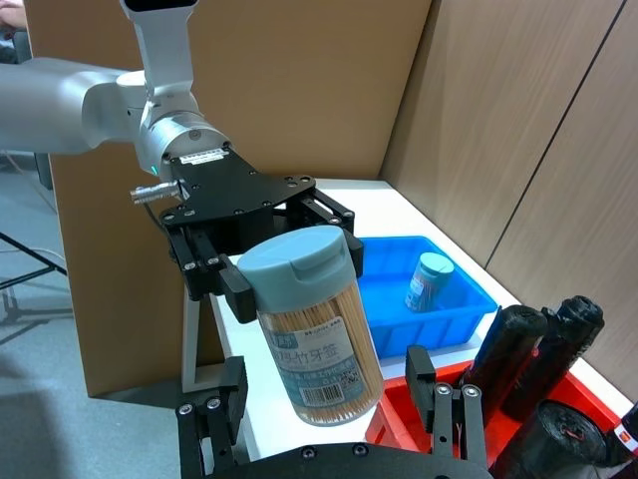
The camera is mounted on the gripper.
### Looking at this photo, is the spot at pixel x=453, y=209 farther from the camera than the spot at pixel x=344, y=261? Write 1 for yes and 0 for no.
1

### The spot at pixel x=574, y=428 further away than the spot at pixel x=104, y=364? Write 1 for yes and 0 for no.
0

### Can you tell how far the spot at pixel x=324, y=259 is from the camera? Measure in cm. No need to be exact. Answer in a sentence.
Its depth is about 16 cm.

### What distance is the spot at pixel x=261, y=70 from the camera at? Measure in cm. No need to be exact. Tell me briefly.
Depth: 77 cm.

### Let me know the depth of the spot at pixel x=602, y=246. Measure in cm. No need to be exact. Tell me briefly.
Close to 54 cm.

